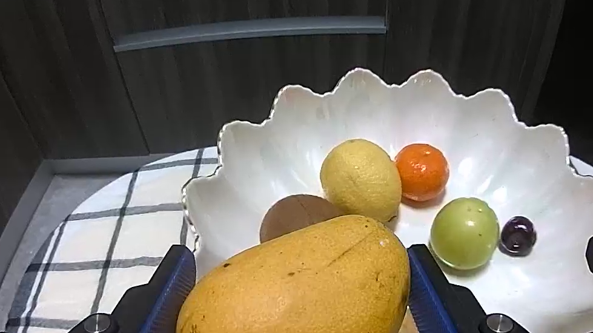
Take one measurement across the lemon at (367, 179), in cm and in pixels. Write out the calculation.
Actual size ≈ 5.6 cm
Edges: (321, 168), (401, 187)
Apparent size = √((401 − 321)² + (187 − 168)²) = 82 px
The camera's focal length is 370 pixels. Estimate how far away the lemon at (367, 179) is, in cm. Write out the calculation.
Depth = focal length × actual size ÷ apparent size = 370 × 5.6 ÷ 82 = 25.3 cm
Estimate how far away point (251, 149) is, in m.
0.276
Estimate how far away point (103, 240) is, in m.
0.278
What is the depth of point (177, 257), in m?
0.104
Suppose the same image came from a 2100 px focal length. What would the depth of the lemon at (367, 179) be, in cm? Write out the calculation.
Depth = focal length × actual size ÷ apparent size = 2100 × 5.6 ÷ 82 = 143.4 cm
